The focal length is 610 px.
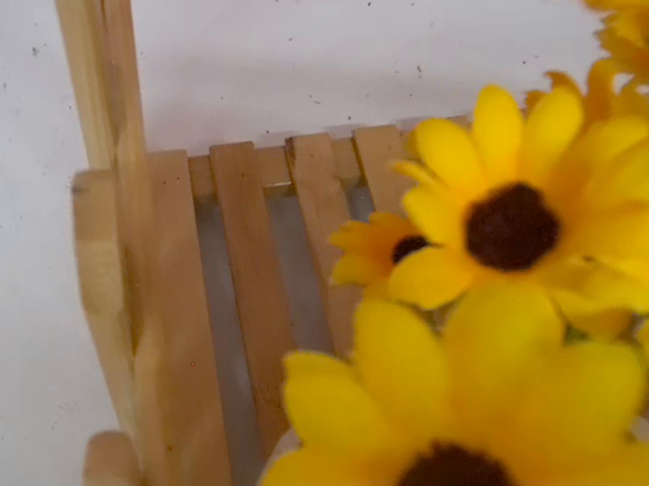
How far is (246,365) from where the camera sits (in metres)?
0.233

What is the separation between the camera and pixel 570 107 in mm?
131

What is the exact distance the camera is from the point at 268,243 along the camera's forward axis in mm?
258

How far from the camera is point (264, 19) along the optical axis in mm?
341

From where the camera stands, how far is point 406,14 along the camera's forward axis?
361mm

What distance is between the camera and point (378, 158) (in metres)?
0.285
